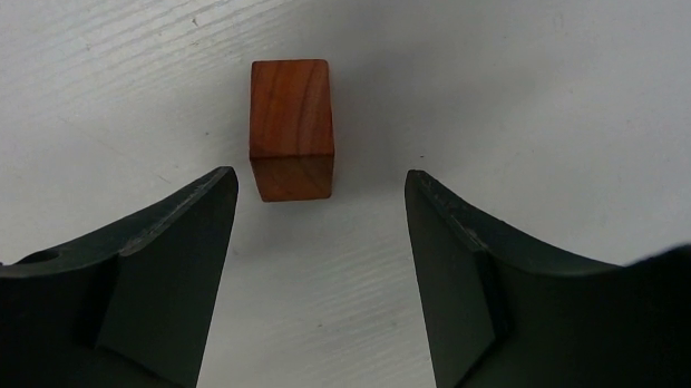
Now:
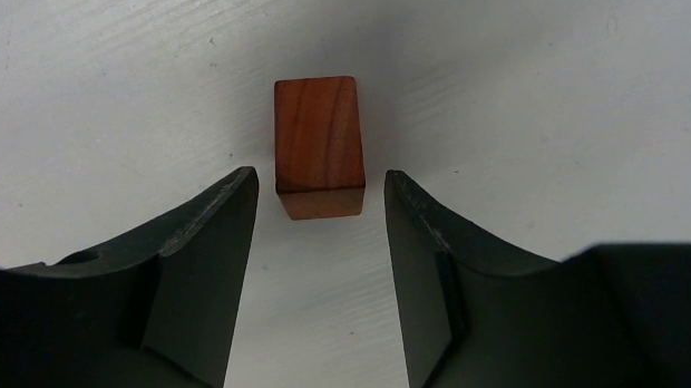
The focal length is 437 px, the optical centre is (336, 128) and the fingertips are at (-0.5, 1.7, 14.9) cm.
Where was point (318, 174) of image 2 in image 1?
[290, 142]
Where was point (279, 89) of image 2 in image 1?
[256, 69]
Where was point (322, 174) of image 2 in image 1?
[293, 143]
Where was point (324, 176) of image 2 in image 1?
[296, 145]
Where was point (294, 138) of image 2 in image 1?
[269, 111]
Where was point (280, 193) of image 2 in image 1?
[252, 160]
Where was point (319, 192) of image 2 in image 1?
[290, 159]
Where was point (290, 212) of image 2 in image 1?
[261, 187]
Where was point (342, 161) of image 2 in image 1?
[313, 132]
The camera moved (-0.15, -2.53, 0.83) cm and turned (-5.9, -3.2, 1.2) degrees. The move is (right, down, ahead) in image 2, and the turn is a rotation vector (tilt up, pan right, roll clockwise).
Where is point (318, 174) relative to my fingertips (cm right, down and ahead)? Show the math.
Match in image 1: (290, 142)
Lens distortion: small
Without the rotation = (290, 142) rotated by (5.9, 3.2, -1.2) degrees = (314, 98)
Disparity in y = 98 − 174 = -76 px
Pixels from centre = 98 − 128 = -30 px
Depth = (focal length × move down − pixels from centre × move ahead) / disparity = (437 × (-2.53) − (-30) × 0.83) / (-76) = (-1105.61 − (-24.9)) / (-76) = -1080.71 / (-76) = 14.2 cm
Right of the camera = (x − centre x) × depth / focal length = (318 − 336) × 14.2 / 437 = -0.6 cm
Down from the camera = (y − centre y) × depth / focal length = (174 − 128) × 14.2 / 437 = 1.5 cm
Offset = (right, down, depth) − fingertips = (-0.6, 1.5, 14.2) − (-0.5, 1.7, 14.9) = (-0.1, -0.2, -0.7) cm
Between the fingers? yes
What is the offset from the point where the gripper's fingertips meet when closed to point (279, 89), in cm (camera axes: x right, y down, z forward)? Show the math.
Match in image 1: (256, 69)
Lens distortion: small
Without the rotation = (256, 69) rotated by (5.9, 3.2, -1.2) degrees = (278, 25)
Disparity in y = 25 − 89 = -64 px
Pixels from centre = 25 − 128 = -103 px
Depth = (focal length × move down − pixels from centre × move ahead) / disparity = (437 × (-2.53) − (-103) × 0.83) / (-64) = (-1105.61 − (-85.49)) / (-64) = -1020.12 / (-64) = 15.9 cm
Right of the camera = (x − centre x) × depth / focal length = (279 − 336) × 15.9 / 437 = -2.1 cm
Down from the camera = (y − centre y) × depth / focal length = (89 − 128) × 15.9 / 437 = -1.4 cm
Offset = (right, down, depth) − fingertips = (-2.1, -1.4, 15.9) − (-0.5, 1.7, 14.9) = (-1.6, -3.1, 1.0) cm
Between the fingers? no
